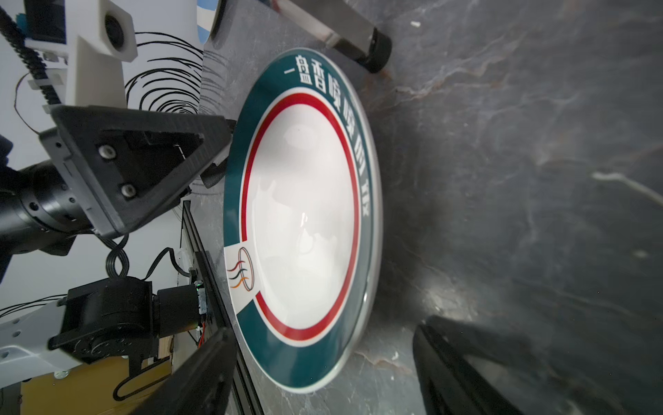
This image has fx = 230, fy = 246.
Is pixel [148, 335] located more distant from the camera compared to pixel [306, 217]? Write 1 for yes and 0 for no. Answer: 1
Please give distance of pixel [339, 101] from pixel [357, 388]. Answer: 14 centimetres
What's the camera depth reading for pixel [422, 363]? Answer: 9 centimetres
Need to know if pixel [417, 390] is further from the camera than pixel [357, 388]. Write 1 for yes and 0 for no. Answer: 0
